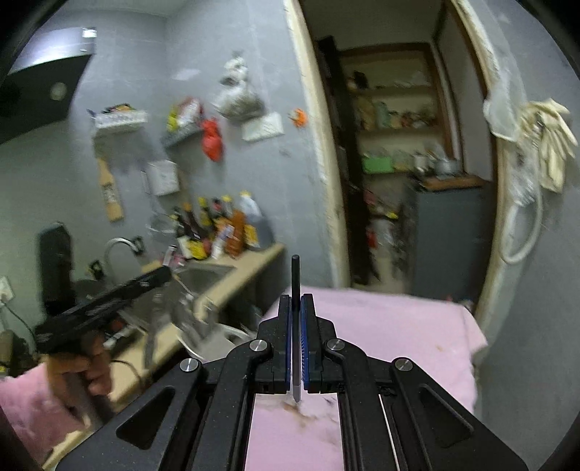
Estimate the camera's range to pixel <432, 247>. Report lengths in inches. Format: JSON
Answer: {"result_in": 39.8}
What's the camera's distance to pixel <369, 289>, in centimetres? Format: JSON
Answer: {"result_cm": 173.6}
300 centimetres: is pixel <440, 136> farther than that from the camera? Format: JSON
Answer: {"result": false}
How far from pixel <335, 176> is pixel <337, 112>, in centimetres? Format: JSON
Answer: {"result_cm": 89.4}
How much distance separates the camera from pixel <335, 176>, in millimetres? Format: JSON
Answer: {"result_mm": 797}
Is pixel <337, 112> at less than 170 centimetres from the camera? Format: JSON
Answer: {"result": true}
